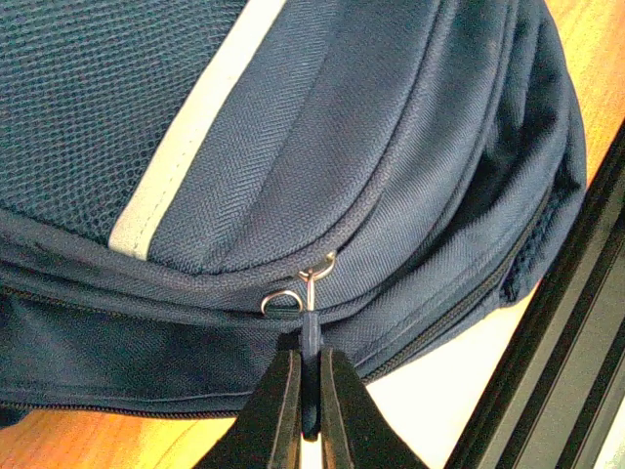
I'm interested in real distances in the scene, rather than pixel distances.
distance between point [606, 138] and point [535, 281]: 4.2 inches
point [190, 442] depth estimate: 7.0 inches
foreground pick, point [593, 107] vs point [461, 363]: Point [461, 363]
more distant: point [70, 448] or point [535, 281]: Point [535, 281]
